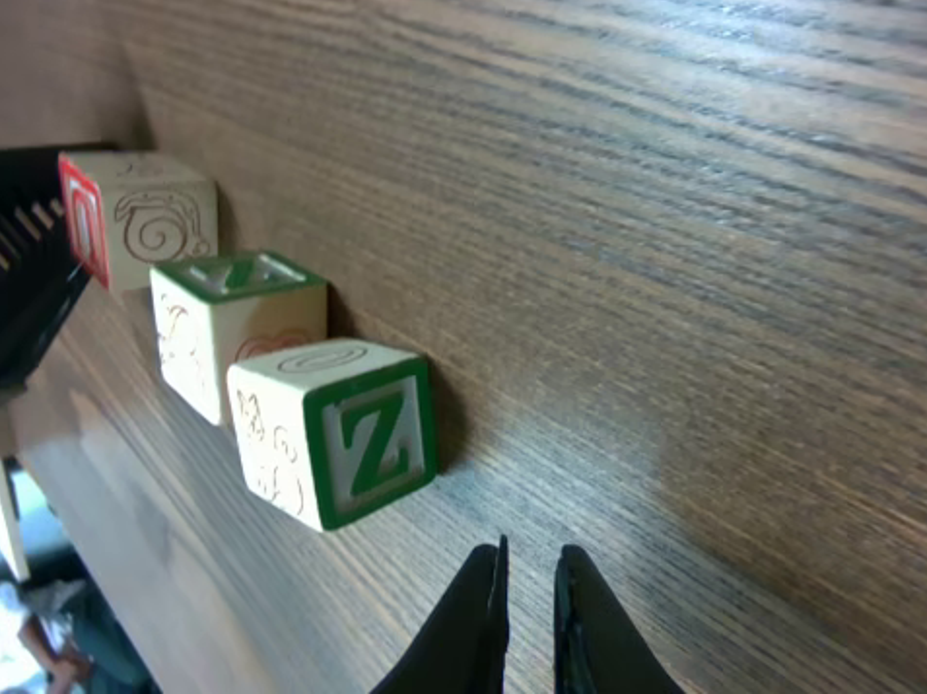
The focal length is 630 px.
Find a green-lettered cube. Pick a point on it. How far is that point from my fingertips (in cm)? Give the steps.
Where the fingertips would meet: at (528, 574), depth ≈ 9.5 cm
Green-lettered cube: at (331, 405), depth ≈ 11.8 cm
Forward = object depth − fingertip depth = 11.8 − 9.5 = 2.3 cm
Right of the fingertips ≈ -3.7 cm
Down from the fingertips ≈ -2.3 cm
Total distance = √(forward² + right² + down²) = √(2.3² + (-3.7)² + (-2.3)²) = 4.9 cm
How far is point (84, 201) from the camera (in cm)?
16.9
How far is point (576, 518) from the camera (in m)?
0.117
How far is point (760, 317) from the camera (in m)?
0.085
